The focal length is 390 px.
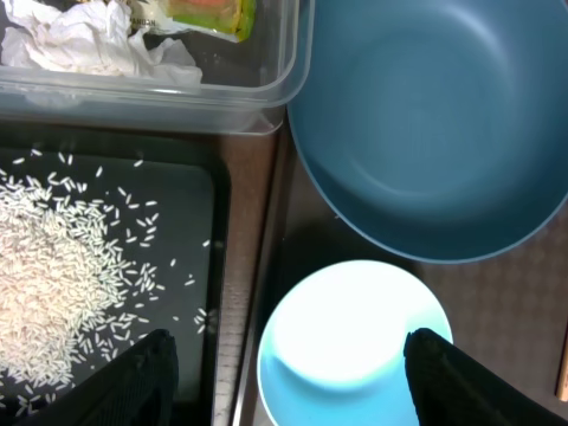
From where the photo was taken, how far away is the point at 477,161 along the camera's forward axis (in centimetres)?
28.2

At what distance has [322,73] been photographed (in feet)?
0.848

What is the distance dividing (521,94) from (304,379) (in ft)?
0.837

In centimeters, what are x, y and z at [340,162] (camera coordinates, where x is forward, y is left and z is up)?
(26.6, -3.9, 3.5)

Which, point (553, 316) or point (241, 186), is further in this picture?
point (553, 316)

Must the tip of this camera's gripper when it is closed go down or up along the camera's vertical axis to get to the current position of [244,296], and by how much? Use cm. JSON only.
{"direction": "down", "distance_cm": 2.3}

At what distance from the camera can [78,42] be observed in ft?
0.683

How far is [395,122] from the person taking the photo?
0.275 meters

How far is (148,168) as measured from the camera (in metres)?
0.250

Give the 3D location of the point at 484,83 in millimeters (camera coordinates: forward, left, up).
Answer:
(279, -148, 95)

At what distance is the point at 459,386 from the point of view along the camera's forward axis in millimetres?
68

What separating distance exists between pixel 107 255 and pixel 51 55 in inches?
4.73

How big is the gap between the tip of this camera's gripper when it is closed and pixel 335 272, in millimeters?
153

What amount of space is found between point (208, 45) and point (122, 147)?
0.086 meters

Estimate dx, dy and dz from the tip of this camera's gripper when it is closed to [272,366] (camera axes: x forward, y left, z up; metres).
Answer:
(0.156, 0.008, -0.067)

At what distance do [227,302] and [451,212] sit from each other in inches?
6.72

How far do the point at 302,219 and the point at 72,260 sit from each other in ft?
0.490

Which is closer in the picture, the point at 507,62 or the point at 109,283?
the point at 109,283

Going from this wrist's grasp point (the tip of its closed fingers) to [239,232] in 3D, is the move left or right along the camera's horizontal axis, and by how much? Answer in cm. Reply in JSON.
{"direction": "left", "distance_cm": 3.0}

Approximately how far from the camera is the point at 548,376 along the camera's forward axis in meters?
0.296

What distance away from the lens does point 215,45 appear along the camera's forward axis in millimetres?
249

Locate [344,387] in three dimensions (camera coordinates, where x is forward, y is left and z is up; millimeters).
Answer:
(268, -43, -123)

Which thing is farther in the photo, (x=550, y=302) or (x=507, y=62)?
(x=550, y=302)

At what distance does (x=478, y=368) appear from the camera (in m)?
0.070

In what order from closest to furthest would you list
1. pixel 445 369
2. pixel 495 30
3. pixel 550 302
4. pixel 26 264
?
pixel 445 369, pixel 26 264, pixel 495 30, pixel 550 302

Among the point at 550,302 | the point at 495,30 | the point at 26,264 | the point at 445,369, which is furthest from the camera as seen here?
the point at 550,302

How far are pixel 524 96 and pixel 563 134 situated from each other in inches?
1.53
